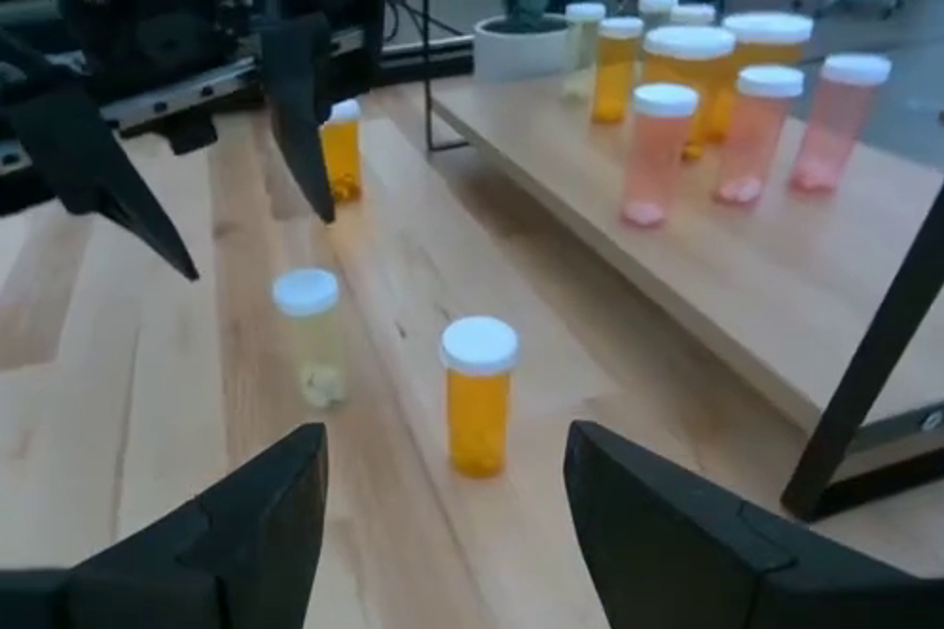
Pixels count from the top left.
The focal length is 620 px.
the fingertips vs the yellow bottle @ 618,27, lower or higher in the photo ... lower
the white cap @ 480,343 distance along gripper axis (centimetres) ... 10.7
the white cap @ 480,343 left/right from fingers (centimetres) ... 2.0 right
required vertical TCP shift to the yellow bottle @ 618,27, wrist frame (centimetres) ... 10.8 up
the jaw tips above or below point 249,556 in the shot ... above
